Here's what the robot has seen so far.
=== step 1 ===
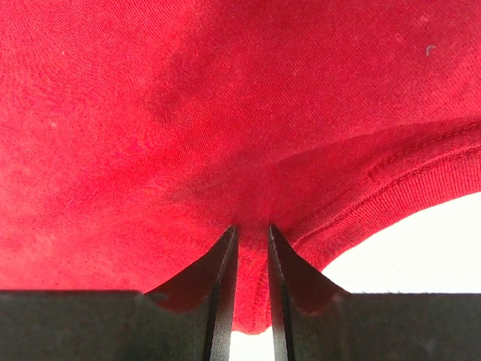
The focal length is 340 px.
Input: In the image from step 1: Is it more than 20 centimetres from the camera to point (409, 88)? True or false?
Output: False
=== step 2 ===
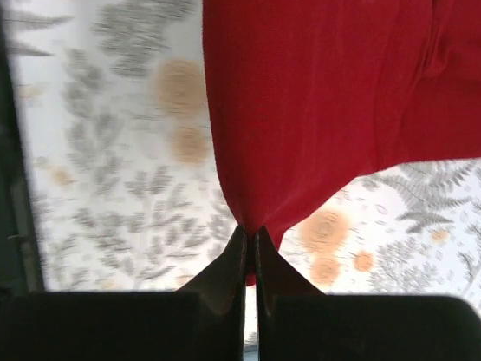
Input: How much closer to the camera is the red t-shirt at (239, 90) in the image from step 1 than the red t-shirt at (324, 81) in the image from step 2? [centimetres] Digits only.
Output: 11.9
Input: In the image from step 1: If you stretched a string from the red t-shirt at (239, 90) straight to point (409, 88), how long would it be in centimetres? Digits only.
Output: 5.0
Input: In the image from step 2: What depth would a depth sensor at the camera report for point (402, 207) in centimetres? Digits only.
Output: 30.7
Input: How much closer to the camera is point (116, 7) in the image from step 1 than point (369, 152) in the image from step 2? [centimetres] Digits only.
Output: 16.7
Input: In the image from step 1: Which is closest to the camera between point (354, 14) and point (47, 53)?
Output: point (354, 14)
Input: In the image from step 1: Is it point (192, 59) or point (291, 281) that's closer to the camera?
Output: point (291, 281)
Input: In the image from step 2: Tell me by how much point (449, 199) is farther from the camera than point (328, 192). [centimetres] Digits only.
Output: 4.4
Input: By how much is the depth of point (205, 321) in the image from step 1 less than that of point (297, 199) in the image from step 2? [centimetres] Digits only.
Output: 19.4
